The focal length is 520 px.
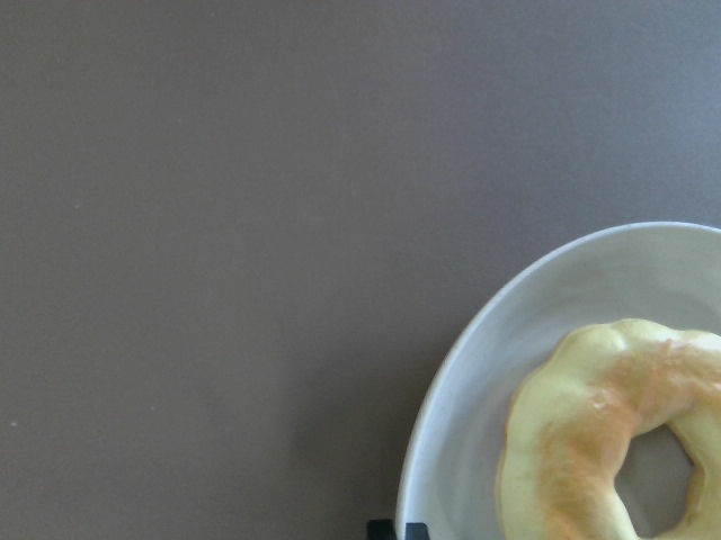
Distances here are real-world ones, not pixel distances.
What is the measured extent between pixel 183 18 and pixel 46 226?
0.082 metres

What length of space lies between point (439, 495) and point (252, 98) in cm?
14.4

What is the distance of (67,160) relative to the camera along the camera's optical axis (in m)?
0.162

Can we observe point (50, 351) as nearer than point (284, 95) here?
Yes

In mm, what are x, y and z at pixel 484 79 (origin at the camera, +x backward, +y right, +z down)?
(-194, 46, -72)

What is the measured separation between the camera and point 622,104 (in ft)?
0.667

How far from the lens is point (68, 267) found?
0.517 feet

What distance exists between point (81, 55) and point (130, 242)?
64 mm

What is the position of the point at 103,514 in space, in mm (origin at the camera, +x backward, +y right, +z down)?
(-149, -73, 69)

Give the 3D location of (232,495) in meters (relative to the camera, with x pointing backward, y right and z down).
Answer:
(-0.156, -0.038, 0.066)

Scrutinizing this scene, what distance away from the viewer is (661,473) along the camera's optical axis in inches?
6.97

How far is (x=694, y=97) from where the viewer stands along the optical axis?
210mm

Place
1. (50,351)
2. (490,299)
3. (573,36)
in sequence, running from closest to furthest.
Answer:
(50,351) < (490,299) < (573,36)

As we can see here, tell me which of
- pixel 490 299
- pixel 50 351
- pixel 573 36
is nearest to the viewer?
pixel 50 351

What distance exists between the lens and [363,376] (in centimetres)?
16.9

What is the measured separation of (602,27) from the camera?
8.17 inches

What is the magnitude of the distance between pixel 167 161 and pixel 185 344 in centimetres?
5.9

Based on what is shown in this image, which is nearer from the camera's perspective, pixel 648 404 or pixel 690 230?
pixel 648 404

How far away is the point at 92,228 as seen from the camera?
16.1 centimetres

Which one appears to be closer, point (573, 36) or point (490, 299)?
point (490, 299)

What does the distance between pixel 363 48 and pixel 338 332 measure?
0.101 metres

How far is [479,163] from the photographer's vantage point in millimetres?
188

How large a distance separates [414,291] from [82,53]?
133 mm
